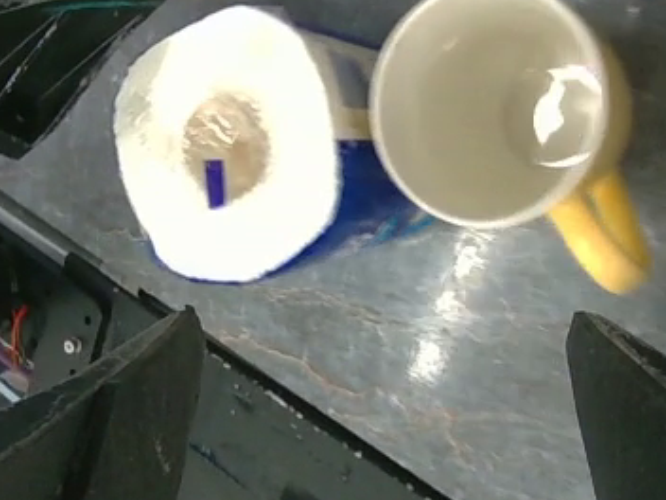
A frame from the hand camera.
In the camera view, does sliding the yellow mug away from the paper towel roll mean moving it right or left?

right

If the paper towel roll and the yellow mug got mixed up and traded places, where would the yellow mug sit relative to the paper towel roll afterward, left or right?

left

